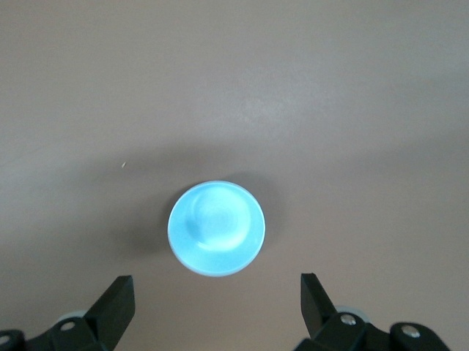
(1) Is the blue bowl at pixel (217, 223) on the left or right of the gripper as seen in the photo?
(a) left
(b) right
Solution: a
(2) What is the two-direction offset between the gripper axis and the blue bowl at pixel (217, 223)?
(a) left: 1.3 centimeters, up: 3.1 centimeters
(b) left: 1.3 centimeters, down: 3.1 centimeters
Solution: b
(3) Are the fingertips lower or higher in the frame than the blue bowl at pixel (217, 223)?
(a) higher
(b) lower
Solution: b
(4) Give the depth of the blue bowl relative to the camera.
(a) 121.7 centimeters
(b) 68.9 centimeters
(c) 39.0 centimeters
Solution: c
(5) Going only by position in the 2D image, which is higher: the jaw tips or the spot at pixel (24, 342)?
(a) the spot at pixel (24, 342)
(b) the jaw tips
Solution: b
